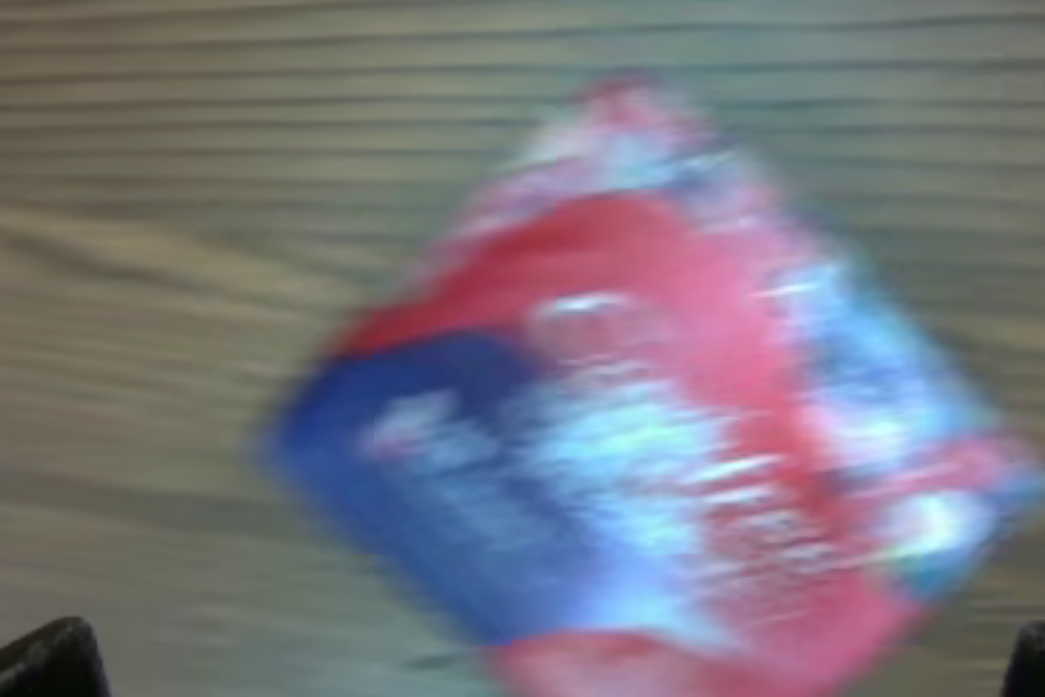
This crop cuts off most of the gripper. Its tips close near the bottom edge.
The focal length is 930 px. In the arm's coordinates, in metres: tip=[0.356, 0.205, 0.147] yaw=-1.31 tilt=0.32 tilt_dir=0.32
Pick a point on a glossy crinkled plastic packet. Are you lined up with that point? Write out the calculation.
Glossy crinkled plastic packet: at (546, 478)
Going straight down, the gripper lands at: (561, 452)
Gap right in the image ≈ -0.003 m
Gap up in the image ≈ -0.005 m
Image right, in the arm's axes = (cos(yaw), sin(yaw)) = (cos(-1.31), sin(-1.31)) = (0.258, -0.966)
Image up, in the arm's axes = (-sin(yaw), cos(yaw)) = (0.966, 0.258)
Move = gap right × image right + gap up × image up = -0.003 × (0.258, -0.966) + (-0.005) × (0.966, 0.258) = (-0.006, 0.002) m
Goal = tip + move = (0.356, 0.205) + (-0.006, 0.002) = (0.350, 0.207) m
Distance to move = √((-0.006)² + 0.002²) = 0.006 m
Lined up (within 0.02 m)? 0.006 < 0.02, so yes
